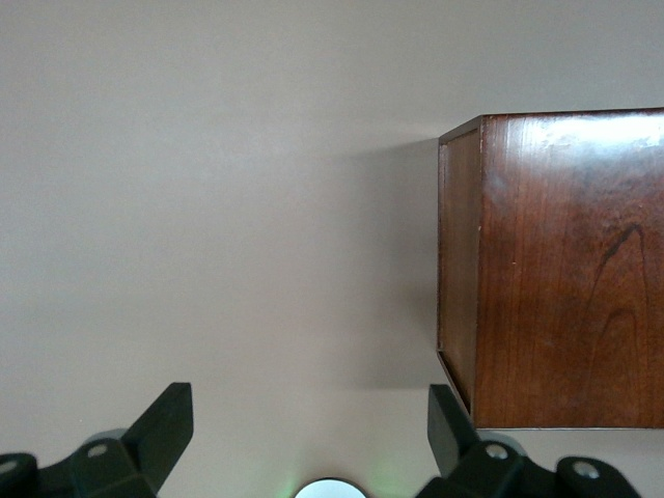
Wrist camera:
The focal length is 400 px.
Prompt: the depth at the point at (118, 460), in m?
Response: 0.107

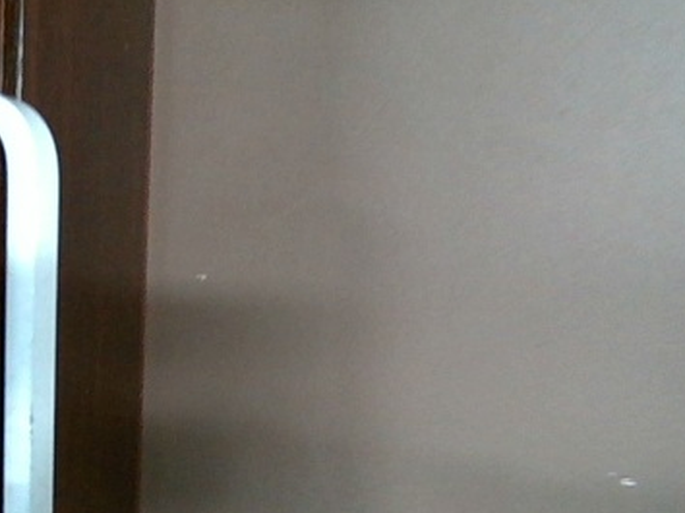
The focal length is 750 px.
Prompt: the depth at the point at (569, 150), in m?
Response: 0.301

